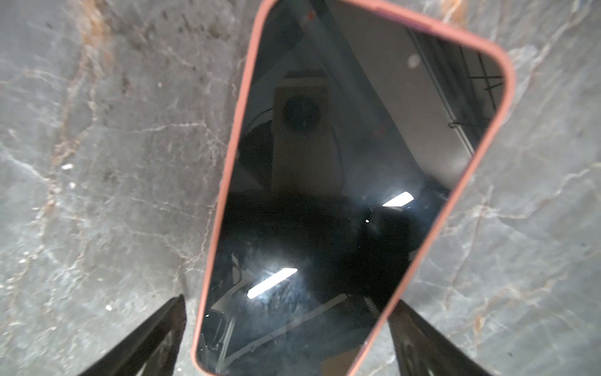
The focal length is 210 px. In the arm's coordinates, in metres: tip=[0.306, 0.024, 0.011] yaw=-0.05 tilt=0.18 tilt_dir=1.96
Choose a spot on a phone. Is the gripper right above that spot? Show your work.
Phone: at (376, 94)
Going straight down, the gripper lands at: (285, 301)
Offset right in the image ≈ 0.031 m
Offset up in the image ≈ 0.083 m
Image right, in the arm's axes = (cos(yaw), sin(yaw)) = (cos(-0.05), sin(-0.05)) = (0.999, -0.050)
Image up, in the arm's axes = (-sin(yaw), cos(yaw)) = (0.050, 0.999)
Move = offset right × image right + offset up × image up = 0.031 × (0.999, -0.050) + 0.083 × (0.050, 0.999) = (0.035, 0.081) m
New position = tip + move = (0.306, 0.024) + (0.035, 0.081) = (0.341, 0.105) m
Length of the move = √(0.035² + 0.081²) = 0.088 m
Lined up (within 0.02 m)? 0.088 ≥ 0.02, so no
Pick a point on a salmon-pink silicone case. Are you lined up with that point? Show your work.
Salmon-pink silicone case: at (435, 30)
Going straight down, the gripper lands at: (285, 301)
Offset right in the image ≈ 0.046 m
Offset up in the image ≈ 0.099 m
Image right, in the arm's axes = (cos(yaw), sin(yaw)) = (cos(-0.05), sin(-0.05)) = (0.999, -0.050)
Image up, in the arm's axes = (-sin(yaw), cos(yaw)) = (0.050, 0.999)
Move = offset right × image right + offset up × image up = 0.046 × (0.999, -0.050) + 0.099 × (0.050, 0.999) = (0.051, 0.097) m
New position = tip + move = (0.306, 0.024) + (0.051, 0.097) = (0.357, 0.121) m
Length of the move = √(0.051² + 0.097²) = 0.110 m
Lined up (within 0.02 m)? 0.110 ≥ 0.02, so no
